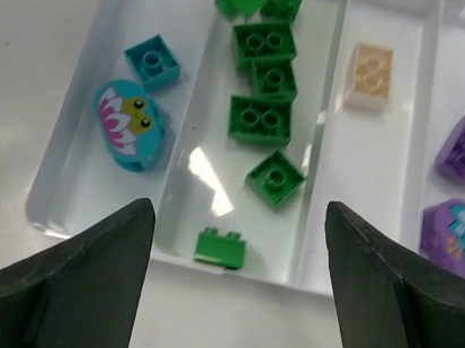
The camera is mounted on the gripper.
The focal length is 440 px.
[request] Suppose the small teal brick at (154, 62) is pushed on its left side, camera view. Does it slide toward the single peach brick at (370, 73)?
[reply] Yes
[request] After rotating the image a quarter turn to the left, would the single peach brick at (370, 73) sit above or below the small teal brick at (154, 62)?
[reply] Above
